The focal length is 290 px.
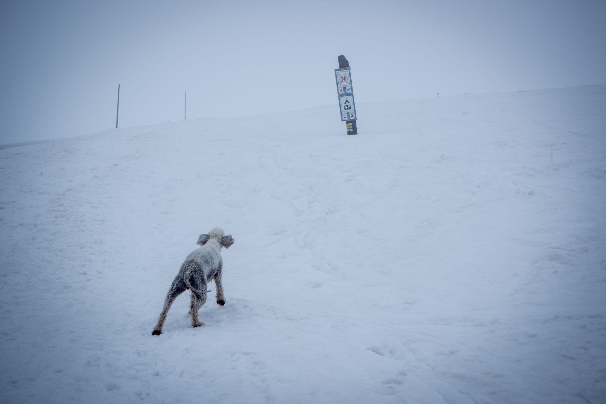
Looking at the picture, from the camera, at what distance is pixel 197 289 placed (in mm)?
5094

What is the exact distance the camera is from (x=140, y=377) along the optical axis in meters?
3.86

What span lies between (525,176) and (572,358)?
758cm

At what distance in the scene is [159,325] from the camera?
494 cm

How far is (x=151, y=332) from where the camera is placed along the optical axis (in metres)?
4.94

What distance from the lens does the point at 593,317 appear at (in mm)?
4211

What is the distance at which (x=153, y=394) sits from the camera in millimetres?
3568

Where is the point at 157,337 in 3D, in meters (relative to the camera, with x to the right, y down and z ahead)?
(-2.46, 2.28, 4.84)

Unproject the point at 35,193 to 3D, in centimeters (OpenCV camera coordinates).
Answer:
(-1057, -32, 1134)

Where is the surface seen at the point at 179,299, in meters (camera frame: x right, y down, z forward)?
(-2.88, 2.27, 6.68)

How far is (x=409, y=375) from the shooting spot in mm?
3744

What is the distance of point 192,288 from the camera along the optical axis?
16.5 ft

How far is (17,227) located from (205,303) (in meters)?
7.86

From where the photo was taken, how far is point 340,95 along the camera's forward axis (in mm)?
15344

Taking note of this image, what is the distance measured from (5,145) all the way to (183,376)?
1278 inches
